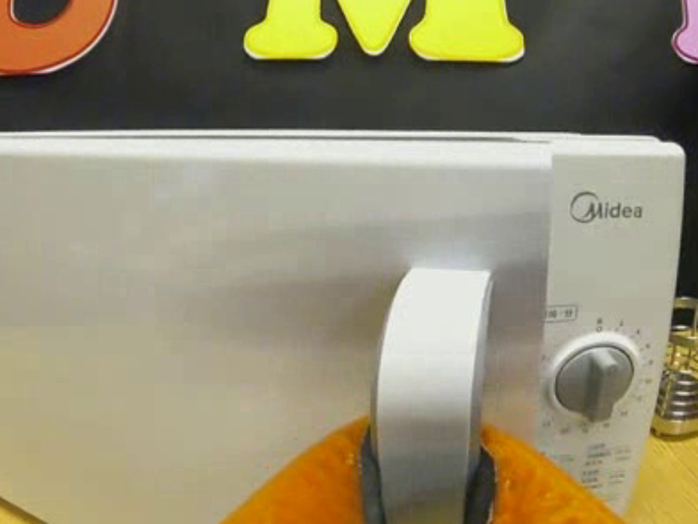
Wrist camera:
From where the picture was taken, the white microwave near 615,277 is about 8.5 in away.
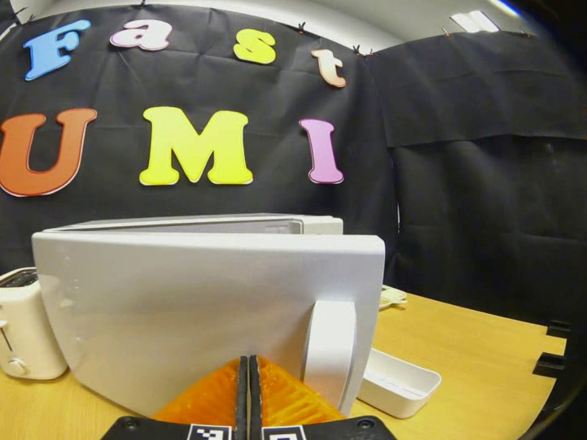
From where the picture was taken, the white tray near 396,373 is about 10.7 in away.
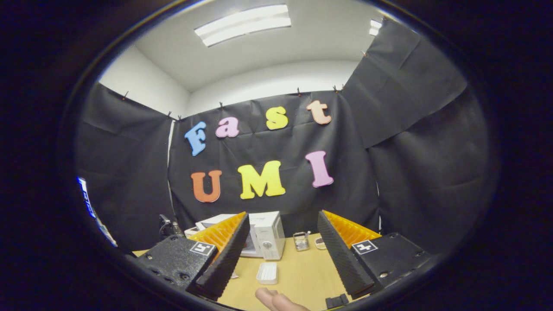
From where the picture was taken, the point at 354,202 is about 37.9 in away.
